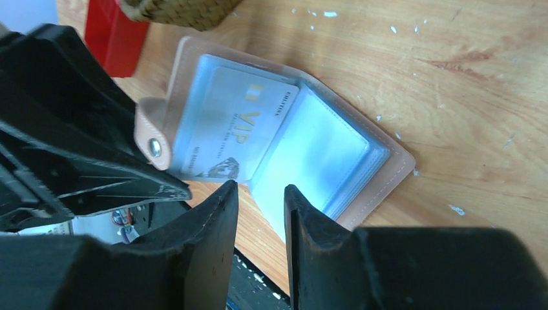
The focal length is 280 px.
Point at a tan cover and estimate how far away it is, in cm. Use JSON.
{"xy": [158, 113], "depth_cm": 13.7}
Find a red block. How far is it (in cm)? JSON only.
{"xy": [115, 35], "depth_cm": 27.3}
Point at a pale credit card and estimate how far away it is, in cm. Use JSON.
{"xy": [248, 101], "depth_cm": 14.6}
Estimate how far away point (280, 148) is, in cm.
18.0
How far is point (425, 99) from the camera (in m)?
0.136
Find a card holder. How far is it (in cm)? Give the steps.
Position in the image: (318, 148)
Edge pixels: (169, 85), (378, 203)
Apparent size = √((378 − 169)² + (203 − 85)²) = 240 px
Physical size ≈ 13.2 cm
Depth = focal length × physical size / apparent size = 280 × 13.2 / 240 = 15.4 cm
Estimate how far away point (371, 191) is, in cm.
16.4
